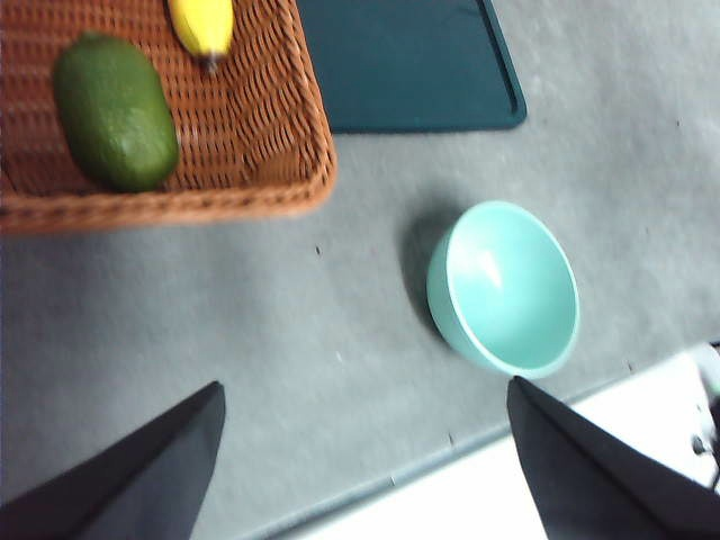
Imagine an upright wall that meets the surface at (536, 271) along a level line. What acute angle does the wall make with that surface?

roughly 25°

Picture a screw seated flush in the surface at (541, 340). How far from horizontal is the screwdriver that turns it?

roughly 23°

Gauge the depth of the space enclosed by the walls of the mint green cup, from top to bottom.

roughly 2 in

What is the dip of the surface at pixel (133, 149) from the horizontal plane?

roughly 24°

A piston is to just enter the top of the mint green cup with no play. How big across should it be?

roughly 5 in

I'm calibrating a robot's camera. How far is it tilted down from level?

roughly 57°

